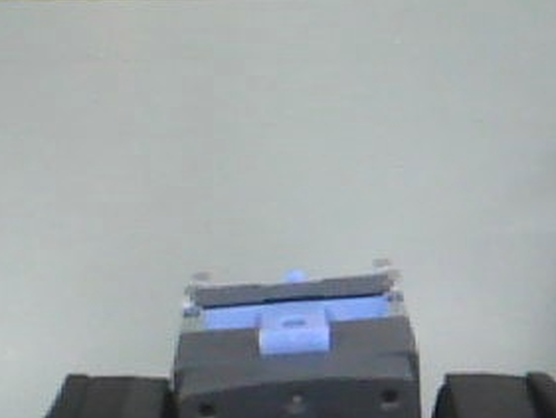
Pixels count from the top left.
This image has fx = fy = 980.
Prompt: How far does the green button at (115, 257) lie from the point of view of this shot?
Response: I don't see the green button anywhere in the frame.

Prompt: Measure the grey floor at (171, 139) to pixel (66, 139), straight line.
Response: About 18 cm.

Prompt: Give the depth of pixel (501, 173) relative to the camera.
Response: About 165 cm.

Prompt: What's the depth to pixel (456, 409)?
Response: About 11 cm.

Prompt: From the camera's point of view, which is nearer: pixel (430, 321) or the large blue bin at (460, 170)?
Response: This image doesn't seem to have a large blue bin in it.

